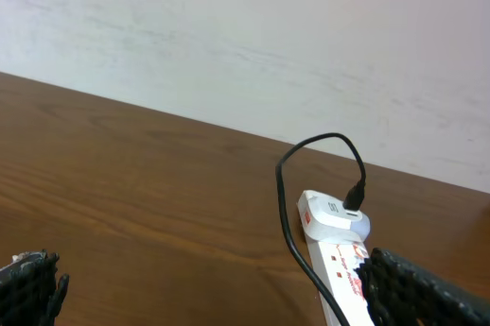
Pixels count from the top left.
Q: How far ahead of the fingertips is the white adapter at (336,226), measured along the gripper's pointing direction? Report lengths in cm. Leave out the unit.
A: 19.9
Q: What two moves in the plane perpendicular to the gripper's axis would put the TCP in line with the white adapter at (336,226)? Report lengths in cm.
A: 13.9 to the right, 11.9 down
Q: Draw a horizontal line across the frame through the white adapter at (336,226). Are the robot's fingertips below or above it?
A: below
